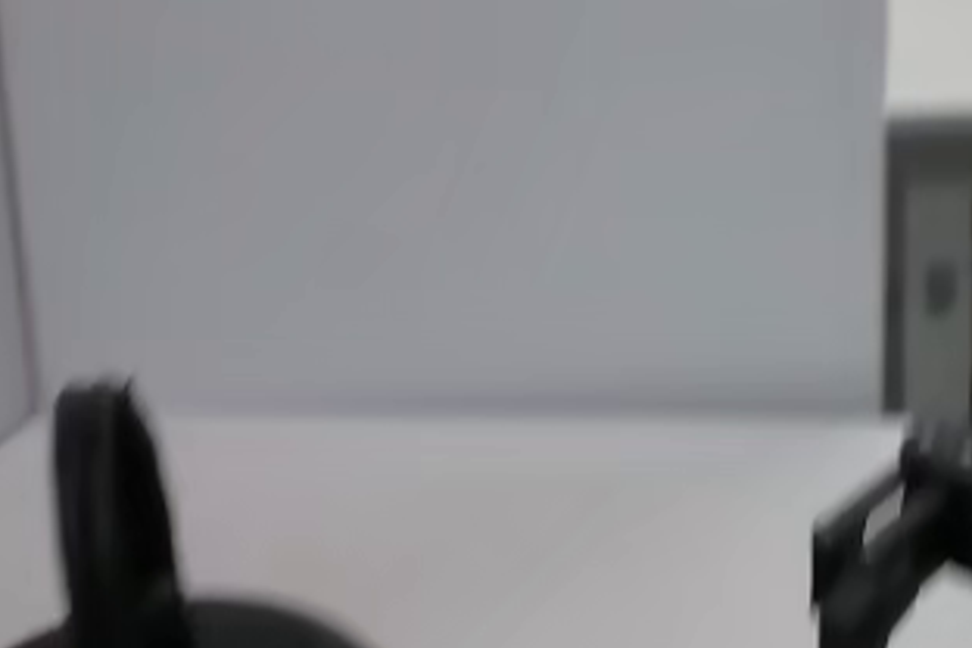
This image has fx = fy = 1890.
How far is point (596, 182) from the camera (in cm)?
84.8
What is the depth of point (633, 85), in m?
0.83
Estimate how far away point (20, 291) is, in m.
0.89
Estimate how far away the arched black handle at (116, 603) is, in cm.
45.6
